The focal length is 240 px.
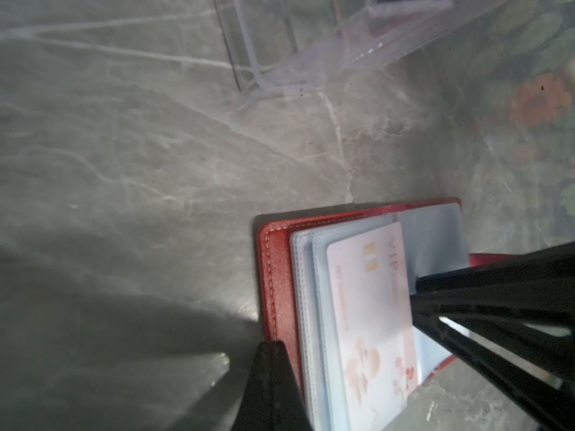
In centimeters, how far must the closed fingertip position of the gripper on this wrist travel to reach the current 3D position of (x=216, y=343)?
2.2

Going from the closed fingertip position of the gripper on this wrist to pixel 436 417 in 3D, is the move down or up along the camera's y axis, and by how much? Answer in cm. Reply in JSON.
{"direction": "down", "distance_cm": 8.1}

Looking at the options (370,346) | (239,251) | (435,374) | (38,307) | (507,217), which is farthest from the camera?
(507,217)

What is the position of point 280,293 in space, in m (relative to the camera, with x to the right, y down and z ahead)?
(-0.004, 0.030, 0.099)

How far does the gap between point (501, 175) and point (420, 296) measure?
0.603 ft

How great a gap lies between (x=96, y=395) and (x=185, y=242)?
49 mm

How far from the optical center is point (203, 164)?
0.087m

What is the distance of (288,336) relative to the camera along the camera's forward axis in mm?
101

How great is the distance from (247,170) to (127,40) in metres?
0.055

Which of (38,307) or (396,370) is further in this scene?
(396,370)

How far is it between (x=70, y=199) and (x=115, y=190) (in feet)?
0.038

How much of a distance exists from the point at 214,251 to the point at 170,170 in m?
0.031

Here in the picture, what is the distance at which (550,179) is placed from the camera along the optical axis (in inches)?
12.77

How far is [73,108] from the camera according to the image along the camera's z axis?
6.8 centimetres

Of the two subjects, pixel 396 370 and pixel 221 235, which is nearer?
pixel 221 235

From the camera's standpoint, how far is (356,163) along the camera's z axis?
13.0 cm

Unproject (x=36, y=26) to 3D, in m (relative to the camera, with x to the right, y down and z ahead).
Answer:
(-0.071, -0.050, 0.064)

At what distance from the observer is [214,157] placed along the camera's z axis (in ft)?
0.293

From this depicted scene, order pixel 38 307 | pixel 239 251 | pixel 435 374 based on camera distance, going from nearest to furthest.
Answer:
pixel 38 307
pixel 239 251
pixel 435 374

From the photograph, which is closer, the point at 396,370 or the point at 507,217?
the point at 396,370

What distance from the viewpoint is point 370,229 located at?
121mm

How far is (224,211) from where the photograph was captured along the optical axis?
0.299 feet

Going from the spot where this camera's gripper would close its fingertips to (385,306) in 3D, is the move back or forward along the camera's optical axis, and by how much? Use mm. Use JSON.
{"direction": "forward", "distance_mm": 30}

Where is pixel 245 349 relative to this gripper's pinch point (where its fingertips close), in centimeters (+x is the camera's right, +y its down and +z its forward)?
(-1.1, -0.1, 0.2)

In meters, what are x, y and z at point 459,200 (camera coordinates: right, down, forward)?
(0.128, -0.010, 0.186)

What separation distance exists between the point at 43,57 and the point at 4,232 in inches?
1.85

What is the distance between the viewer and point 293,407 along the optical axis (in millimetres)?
63
